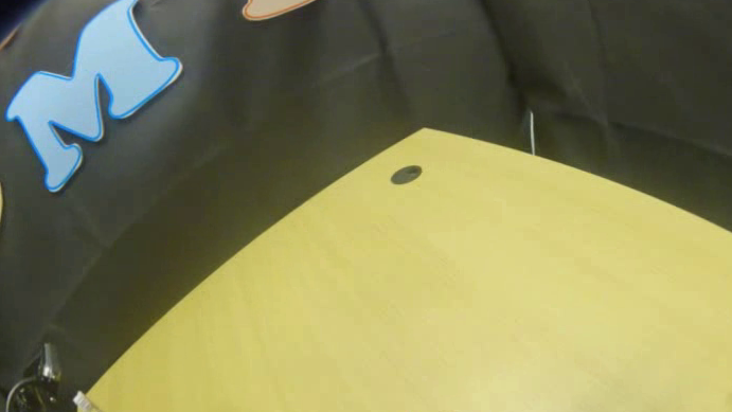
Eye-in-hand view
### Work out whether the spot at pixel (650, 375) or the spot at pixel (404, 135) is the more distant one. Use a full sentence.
Between the spot at pixel (404, 135) and the spot at pixel (650, 375), the one that lies farther from the camera is the spot at pixel (404, 135).

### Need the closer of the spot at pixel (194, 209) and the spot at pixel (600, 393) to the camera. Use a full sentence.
Looking at the spot at pixel (194, 209) and the spot at pixel (600, 393), the camera sits closer to the spot at pixel (600, 393).

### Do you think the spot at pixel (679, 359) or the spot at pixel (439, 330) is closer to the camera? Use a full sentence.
Comparing how far the spot at pixel (679, 359) and the spot at pixel (439, 330) are from the camera, the nearer is the spot at pixel (679, 359).

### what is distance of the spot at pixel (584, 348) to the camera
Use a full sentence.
Looking through the camera, the spot at pixel (584, 348) is about 8 in away.

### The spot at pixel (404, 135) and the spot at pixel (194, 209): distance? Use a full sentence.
The spot at pixel (404, 135) and the spot at pixel (194, 209) sit about 18 in from each other.

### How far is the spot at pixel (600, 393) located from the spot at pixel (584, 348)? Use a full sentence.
Going straight from the spot at pixel (600, 393) to the spot at pixel (584, 348) covers 2 in.

